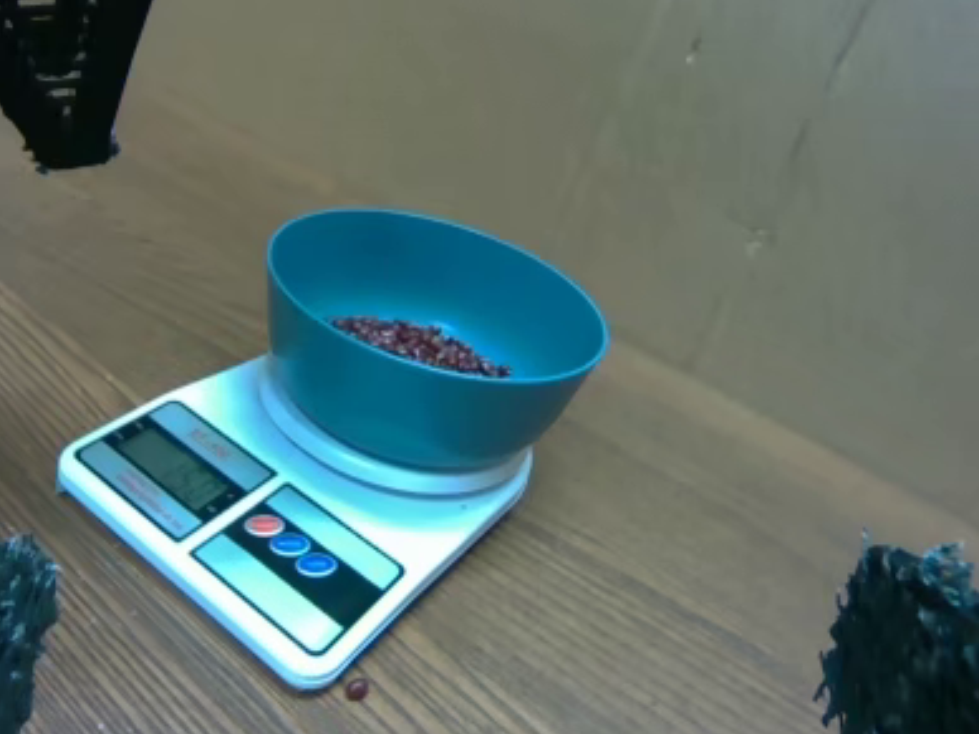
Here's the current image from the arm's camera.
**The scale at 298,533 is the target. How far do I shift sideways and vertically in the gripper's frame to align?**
left: 65 mm, down: 162 mm

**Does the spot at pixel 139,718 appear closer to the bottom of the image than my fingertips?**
yes

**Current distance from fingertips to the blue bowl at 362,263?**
about 370 mm

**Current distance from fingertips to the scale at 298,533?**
about 259 mm

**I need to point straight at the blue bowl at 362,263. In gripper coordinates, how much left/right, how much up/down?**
left: 53 mm, down: 108 mm

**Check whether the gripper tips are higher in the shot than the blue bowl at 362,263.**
no

